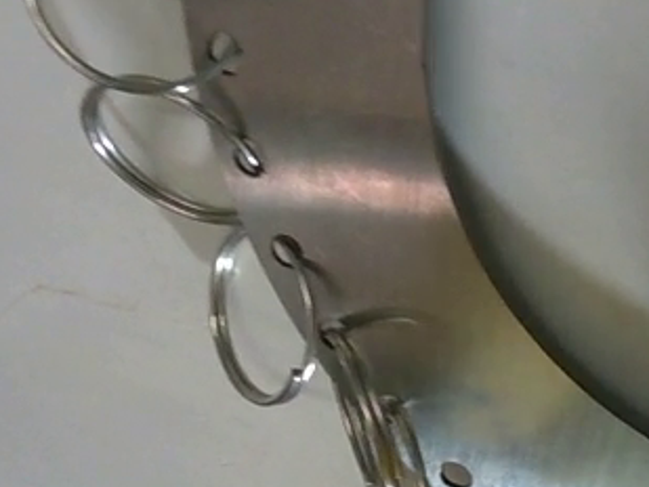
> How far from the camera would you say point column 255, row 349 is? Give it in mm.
115 mm
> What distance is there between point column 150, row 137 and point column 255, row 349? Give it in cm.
3.1 cm
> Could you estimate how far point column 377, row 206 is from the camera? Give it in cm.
9.1 cm
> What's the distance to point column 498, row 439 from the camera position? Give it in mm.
96 mm
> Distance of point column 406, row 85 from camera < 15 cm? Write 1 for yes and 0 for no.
1
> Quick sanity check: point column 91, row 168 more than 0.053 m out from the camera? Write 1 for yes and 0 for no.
1
